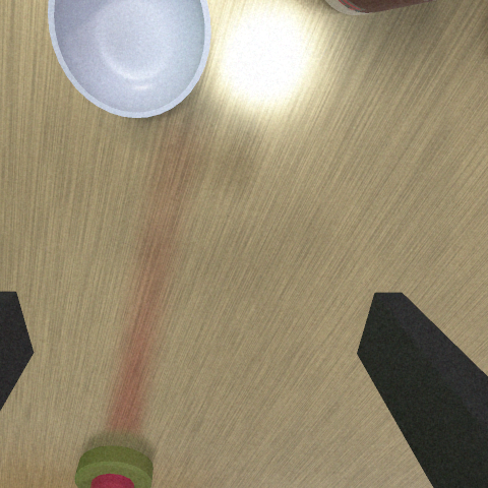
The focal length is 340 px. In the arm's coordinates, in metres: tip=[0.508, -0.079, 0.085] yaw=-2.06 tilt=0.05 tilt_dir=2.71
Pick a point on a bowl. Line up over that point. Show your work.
Bowl: pixel (131, 51)
Where the gripper would land: (195, 171)
Error right in the picture ≈ -0.035 m
Error up in the picture ≈ 0.071 m
Picture right, in the arm's axes = (cos(yaw), sin(yaw)) = (cos(-2.06), sin(-2.06)) = (-0.470, -0.883)
Picture up, in the arm's axes = (-sin(yaw), cos(yaw)) = (0.883, -0.470)
Move = error right * picture right + error up * picture up = -0.035 * (-0.470, -0.883) + 0.071 * (0.883, -0.470) = (0.079, -0.002) m
Goal = tip + move = (0.508, -0.079) + (0.079, -0.002) = (0.587, -0.081) m
Length of the move = sqrt(0.079^2 + (-0.002)^2) = 0.079 m
Lined up already (within 0.02 m)? 0.079 >= 0.02, so no
